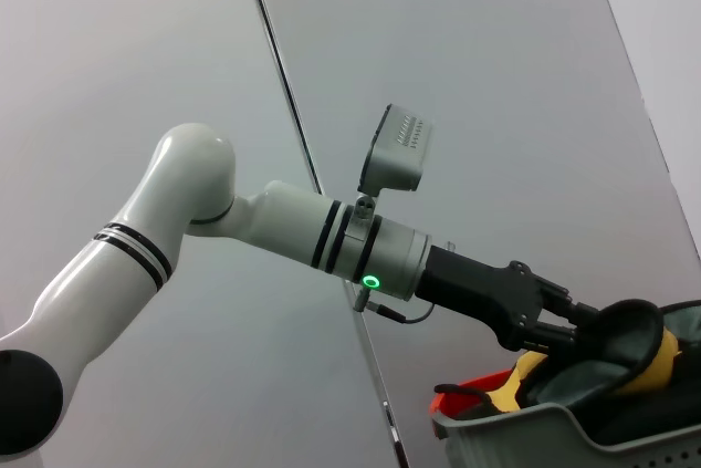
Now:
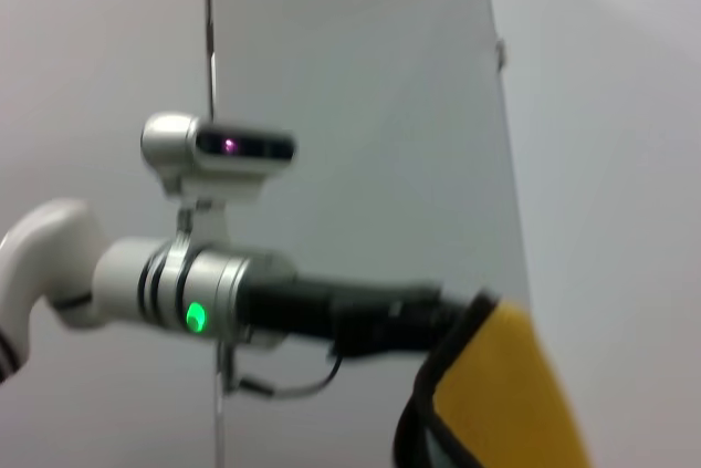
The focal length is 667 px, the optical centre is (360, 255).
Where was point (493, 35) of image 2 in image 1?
out of view
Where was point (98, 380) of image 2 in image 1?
[227, 269]
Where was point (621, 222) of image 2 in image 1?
out of view
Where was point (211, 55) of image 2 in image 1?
out of view
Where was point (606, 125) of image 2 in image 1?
out of view
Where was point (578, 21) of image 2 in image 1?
out of view
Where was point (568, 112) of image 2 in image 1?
out of view
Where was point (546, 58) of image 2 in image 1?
out of view
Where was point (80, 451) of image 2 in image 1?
[231, 335]
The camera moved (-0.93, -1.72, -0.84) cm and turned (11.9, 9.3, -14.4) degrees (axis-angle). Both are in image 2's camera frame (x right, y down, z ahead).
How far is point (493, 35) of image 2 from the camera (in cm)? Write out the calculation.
Same point in image 1: out of view, so can't triangulate
Depth by eye ≈ 96.6 cm
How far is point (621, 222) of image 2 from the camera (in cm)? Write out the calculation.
Same point in image 1: out of view, so can't triangulate
Depth by eye ≈ 74.6 cm
